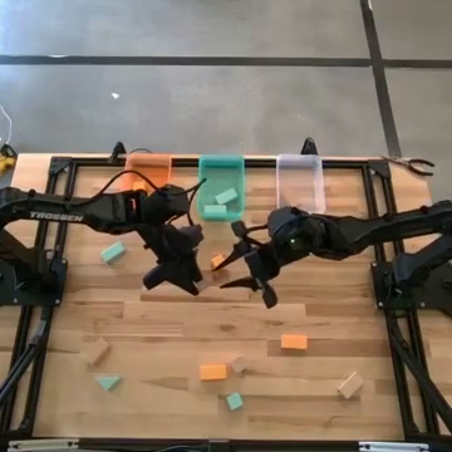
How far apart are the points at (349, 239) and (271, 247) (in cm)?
14.1
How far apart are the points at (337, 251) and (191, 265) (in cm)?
30.4
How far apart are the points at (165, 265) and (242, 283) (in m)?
0.157
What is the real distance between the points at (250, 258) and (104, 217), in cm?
27.8
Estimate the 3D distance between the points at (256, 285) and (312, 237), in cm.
14.6
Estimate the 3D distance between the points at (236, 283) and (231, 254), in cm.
5.9
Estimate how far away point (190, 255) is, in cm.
85.1
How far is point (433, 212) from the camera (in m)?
0.672
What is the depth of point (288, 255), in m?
0.761
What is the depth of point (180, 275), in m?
0.827
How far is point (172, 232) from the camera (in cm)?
82.2
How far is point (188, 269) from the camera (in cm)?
86.3
